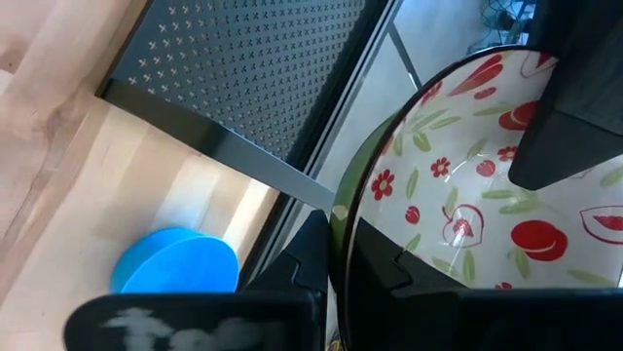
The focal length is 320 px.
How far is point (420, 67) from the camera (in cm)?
241.9
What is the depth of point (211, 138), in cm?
13.7
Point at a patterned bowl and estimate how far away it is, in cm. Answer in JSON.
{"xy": [507, 237], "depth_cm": 13.7}
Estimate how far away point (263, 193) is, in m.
0.384
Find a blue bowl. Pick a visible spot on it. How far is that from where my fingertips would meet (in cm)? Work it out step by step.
Where the fingertips would meet: at (340, 228), depth ~ 10.9 cm
Blue bowl: at (180, 261), depth ~ 31.2 cm
Ahead = object depth - fingertip depth = 31.2 - 10.9 = 20.3 cm
Right of the fingertips ~ -13.9 cm
Down from the fingertips ~ 6.8 cm
Straight-line distance = sqrt(ahead**2 + right**2 + down**2) = sqrt(20.3**2 + (-13.9)**2 + 6.8**2) = 25.5 cm
